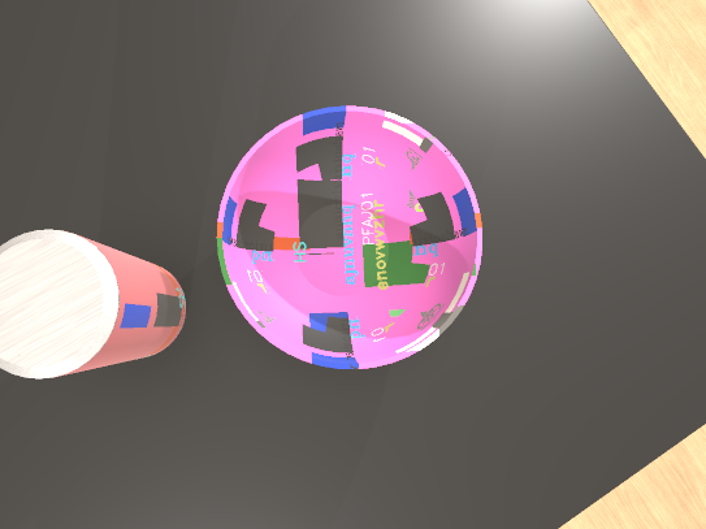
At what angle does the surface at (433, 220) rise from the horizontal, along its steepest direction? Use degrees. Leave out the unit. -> 57
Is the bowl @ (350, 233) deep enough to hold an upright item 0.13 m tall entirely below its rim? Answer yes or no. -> No.
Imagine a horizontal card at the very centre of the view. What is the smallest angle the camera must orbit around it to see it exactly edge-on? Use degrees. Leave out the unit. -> 83
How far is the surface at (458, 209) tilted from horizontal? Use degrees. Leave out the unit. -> 81
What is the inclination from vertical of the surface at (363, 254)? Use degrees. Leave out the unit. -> 90
